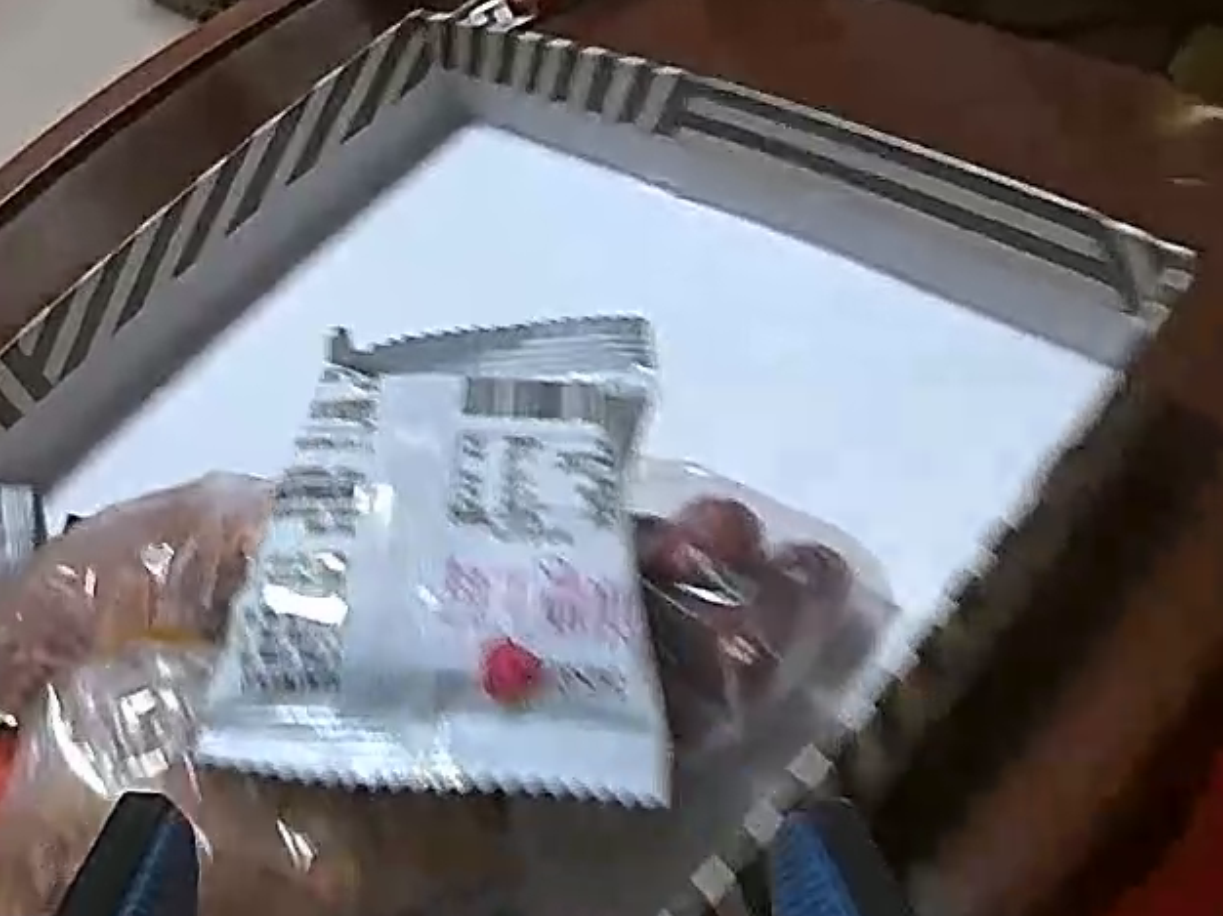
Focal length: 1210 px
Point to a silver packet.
446,588
